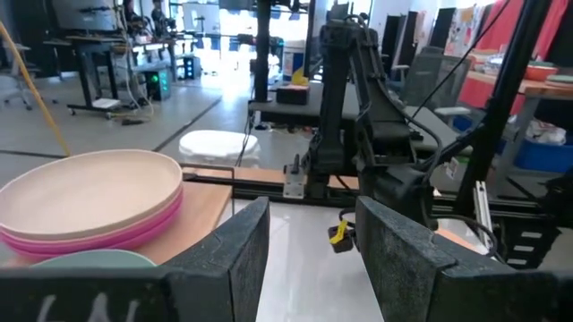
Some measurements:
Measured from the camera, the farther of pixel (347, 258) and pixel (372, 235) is pixel (347, 258).
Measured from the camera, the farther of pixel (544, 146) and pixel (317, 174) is pixel (544, 146).
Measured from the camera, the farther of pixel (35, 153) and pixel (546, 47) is pixel (546, 47).
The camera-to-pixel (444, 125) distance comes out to 45.9 inches.
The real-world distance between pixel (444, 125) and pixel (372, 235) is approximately 49.1 inches.
